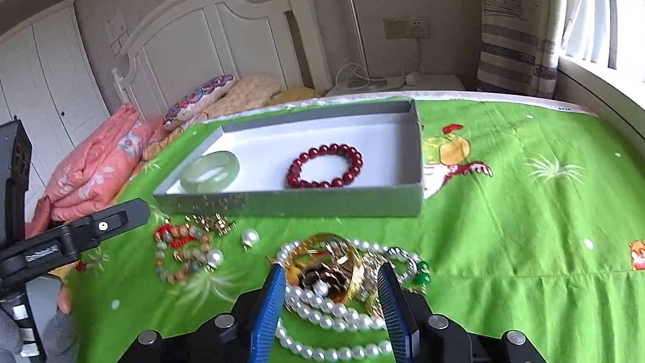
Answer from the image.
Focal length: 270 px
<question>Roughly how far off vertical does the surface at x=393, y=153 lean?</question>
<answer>88 deg</answer>
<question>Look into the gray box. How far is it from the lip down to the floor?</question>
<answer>2.7 centimetres</answer>
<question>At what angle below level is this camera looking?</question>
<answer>34 deg</answer>
